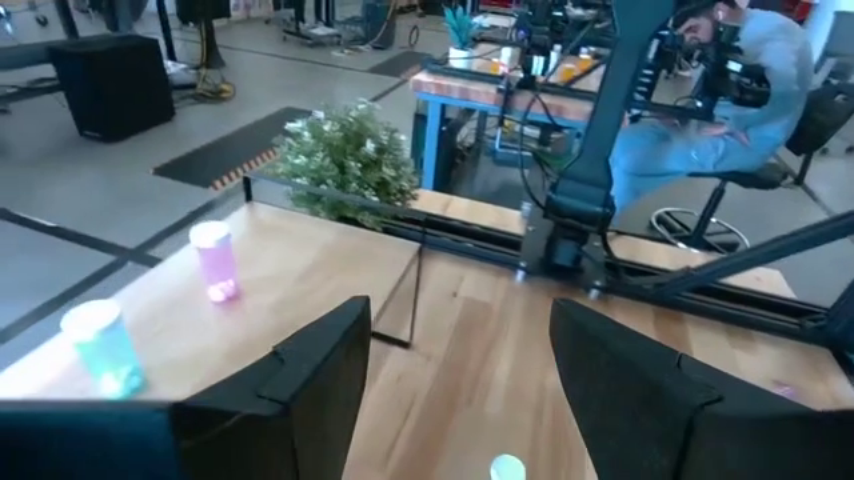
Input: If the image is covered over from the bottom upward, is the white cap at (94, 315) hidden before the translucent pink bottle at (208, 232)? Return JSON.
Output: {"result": "yes"}
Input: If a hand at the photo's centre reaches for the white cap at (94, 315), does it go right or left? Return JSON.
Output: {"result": "left"}
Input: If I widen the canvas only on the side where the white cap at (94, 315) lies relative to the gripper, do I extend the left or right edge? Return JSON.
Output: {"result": "left"}
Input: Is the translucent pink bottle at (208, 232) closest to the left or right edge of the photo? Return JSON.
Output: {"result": "left"}
